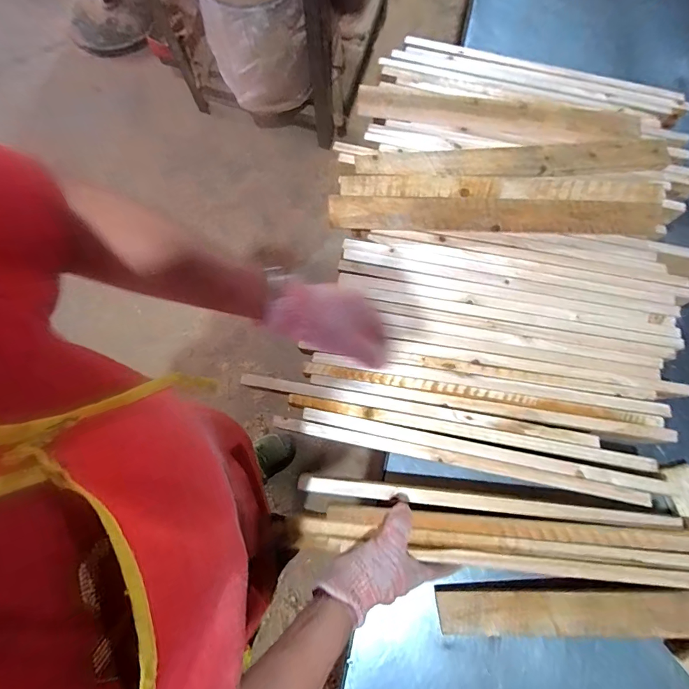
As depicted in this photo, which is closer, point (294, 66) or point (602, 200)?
point (602, 200)

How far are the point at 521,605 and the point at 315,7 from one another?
4.873 feet

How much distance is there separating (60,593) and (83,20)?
2.80 metres

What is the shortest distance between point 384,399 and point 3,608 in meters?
0.43

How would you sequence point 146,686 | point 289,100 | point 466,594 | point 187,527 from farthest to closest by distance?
1. point 289,100
2. point 466,594
3. point 187,527
4. point 146,686

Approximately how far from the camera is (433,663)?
0.50m

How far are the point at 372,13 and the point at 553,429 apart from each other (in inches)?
67.02

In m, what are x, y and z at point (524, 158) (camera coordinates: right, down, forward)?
(0.291, -0.301, 0.611)

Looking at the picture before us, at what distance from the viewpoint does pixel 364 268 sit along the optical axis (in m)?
0.58

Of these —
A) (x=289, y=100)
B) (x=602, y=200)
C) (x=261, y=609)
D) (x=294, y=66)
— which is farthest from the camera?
(x=289, y=100)

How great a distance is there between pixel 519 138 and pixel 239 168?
4.657ft

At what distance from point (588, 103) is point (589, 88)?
25mm

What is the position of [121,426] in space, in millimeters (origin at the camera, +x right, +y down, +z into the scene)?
(-123, 46, 210)

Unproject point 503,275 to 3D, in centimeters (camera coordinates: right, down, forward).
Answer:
(24.3, -10.6, 57.7)

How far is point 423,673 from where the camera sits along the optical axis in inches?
19.51

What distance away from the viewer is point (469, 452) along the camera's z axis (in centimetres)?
51.5

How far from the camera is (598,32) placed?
0.85m

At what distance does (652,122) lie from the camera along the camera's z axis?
66.0 centimetres

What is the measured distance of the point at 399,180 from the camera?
58.6 cm

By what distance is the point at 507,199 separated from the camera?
567mm

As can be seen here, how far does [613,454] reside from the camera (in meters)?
0.52

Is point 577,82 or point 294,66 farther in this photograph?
point 294,66

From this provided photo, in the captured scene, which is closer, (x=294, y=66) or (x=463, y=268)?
(x=463, y=268)
